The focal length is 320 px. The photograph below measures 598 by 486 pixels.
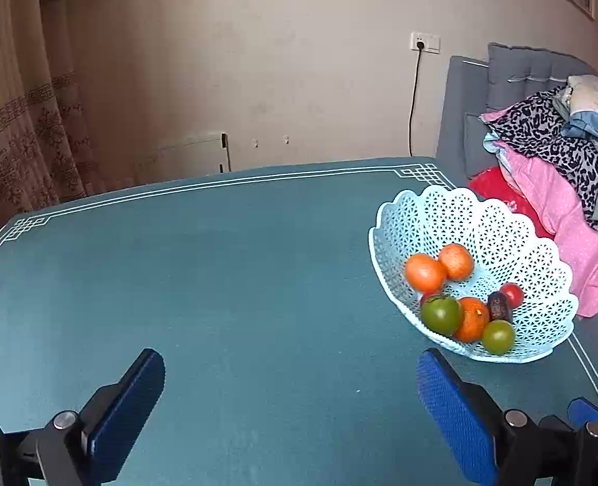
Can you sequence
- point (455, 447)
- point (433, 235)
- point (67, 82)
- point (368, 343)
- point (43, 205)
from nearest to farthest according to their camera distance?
point (455, 447) < point (368, 343) < point (433, 235) < point (43, 205) < point (67, 82)

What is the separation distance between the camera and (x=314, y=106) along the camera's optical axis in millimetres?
1361

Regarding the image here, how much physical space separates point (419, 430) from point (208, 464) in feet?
0.507

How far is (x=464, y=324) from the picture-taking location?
0.774ft

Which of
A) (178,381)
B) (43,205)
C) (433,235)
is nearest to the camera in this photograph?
(178,381)

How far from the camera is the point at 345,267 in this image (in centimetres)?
32.8

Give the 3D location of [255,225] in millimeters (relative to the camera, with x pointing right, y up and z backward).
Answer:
(-52, 21, -380)

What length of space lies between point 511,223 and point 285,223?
27.2 cm

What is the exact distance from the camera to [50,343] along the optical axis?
23.0 cm

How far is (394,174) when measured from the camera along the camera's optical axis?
1.619ft

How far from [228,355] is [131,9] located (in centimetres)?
132.4

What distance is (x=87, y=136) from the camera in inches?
42.36

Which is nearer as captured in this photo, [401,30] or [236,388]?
[236,388]

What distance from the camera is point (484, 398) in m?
0.074

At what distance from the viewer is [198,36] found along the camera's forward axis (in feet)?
3.414

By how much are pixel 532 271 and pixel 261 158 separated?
1315 mm

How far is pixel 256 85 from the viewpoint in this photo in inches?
48.81

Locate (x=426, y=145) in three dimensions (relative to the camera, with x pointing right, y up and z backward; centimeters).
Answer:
(70.7, 54.7, -163.7)

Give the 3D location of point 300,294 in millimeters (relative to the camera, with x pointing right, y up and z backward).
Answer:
(1, -48, -299)

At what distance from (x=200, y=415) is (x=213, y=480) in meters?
0.051

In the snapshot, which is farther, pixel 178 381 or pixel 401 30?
pixel 401 30

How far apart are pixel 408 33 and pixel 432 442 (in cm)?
160.4
